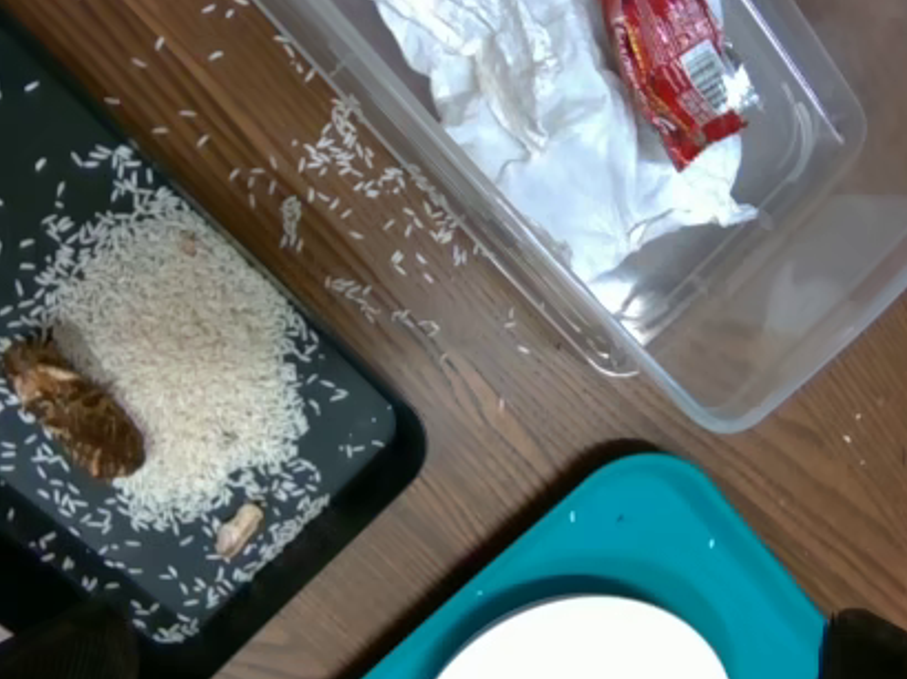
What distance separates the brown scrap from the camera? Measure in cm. approximately 30.4 cm
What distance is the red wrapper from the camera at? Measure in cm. approximately 32.1 cm
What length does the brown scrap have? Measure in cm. approximately 7.4 cm
